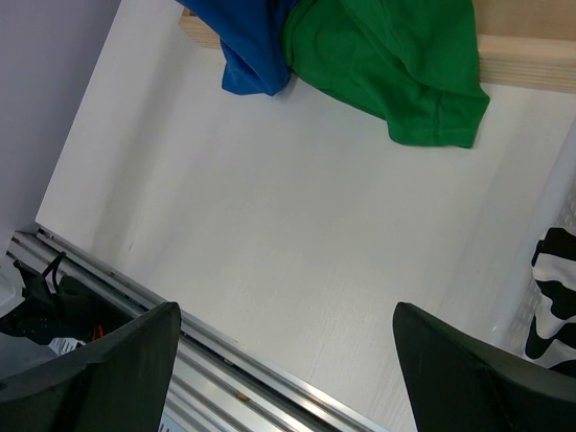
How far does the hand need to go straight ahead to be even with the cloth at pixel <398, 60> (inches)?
12.6 in or so.
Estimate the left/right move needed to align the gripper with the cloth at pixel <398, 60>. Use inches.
About 4.3 in to the right.
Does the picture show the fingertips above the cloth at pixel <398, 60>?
No.
